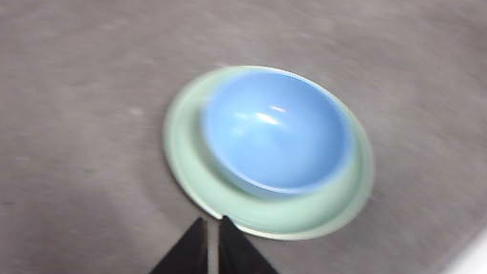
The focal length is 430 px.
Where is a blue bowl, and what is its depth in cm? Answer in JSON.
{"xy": [277, 132], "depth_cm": 45.3}
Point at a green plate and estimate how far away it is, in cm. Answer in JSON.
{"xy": [317, 213], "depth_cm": 40.6}
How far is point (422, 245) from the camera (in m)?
0.402
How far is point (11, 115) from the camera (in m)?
0.442
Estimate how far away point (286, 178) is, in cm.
41.9
